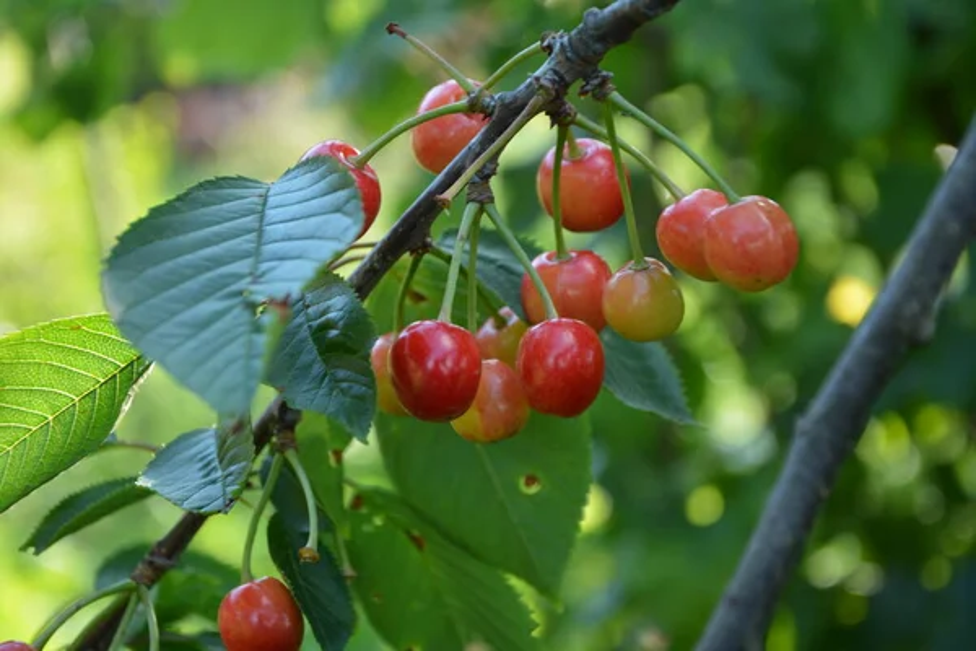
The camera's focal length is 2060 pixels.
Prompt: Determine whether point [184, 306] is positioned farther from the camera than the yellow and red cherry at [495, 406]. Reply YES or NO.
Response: NO.

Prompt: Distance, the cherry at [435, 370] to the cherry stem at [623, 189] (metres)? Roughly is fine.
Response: 0.06 metres.

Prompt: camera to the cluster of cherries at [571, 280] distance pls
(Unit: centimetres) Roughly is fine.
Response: 46 centimetres.

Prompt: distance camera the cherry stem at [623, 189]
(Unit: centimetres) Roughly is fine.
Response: 45 centimetres.

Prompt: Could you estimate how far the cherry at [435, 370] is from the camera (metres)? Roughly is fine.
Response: 0.41 metres.

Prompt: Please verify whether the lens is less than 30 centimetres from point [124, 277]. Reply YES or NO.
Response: NO.

